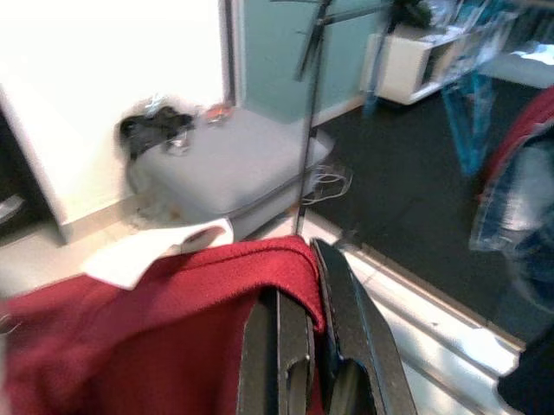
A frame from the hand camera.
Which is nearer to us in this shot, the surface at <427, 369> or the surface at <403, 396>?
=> surface at <403, 396>
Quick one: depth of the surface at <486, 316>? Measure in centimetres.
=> 104.8
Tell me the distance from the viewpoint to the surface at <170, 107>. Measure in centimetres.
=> 125.0
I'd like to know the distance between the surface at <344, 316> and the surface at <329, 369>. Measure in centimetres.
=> 1.1
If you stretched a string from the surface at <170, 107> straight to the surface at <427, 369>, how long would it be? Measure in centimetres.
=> 116.3
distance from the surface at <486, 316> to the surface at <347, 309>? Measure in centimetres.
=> 119.7
